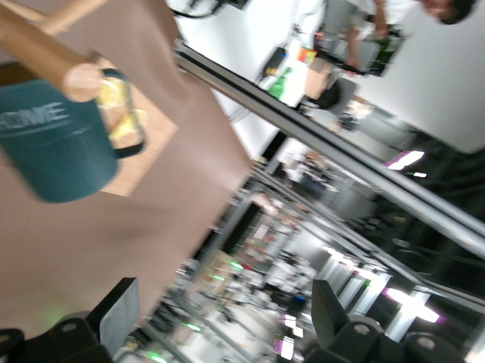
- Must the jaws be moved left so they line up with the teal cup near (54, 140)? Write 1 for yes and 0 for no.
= 1
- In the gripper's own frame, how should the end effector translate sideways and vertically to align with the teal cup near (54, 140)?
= left 12.4 cm, up 9.0 cm
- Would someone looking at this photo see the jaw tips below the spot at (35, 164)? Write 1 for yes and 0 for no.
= 1
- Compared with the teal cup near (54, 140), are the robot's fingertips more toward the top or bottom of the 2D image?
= bottom
